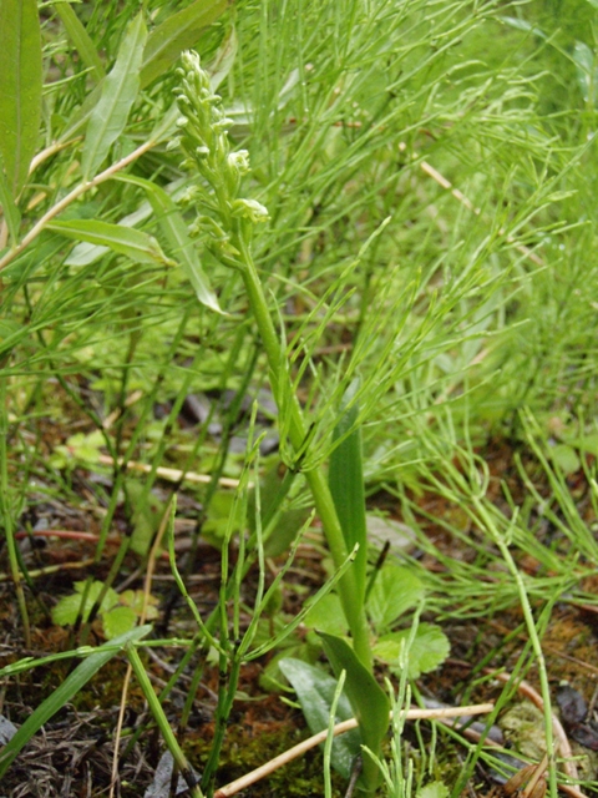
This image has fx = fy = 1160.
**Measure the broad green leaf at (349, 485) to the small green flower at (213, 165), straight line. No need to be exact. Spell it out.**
Four inches.

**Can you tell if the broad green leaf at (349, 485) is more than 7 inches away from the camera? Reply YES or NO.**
YES.

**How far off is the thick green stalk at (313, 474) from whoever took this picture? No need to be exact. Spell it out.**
Fourteen inches.

